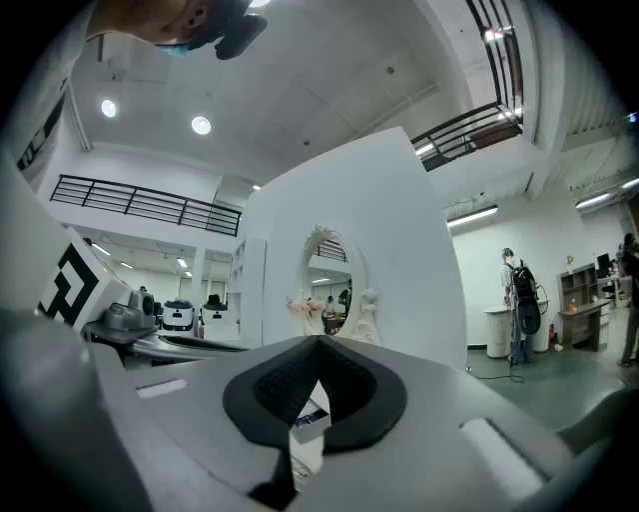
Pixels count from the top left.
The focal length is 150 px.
* **viewer distance to the spot at (x=315, y=217):** 41.4 inches
* **depth separation the spot at (x=356, y=333) to the spot at (x=302, y=153):** 132.7 inches
* **sensor-to-spot at (x=197, y=144) distance:** 113.0 inches
* **the spot at (x=254, y=327) depth from viewpoint:** 57.5 inches
* **depth reading for the spot at (x=397, y=225):** 23.2 inches
* **viewer distance to the spot at (x=381, y=200):** 26.0 inches
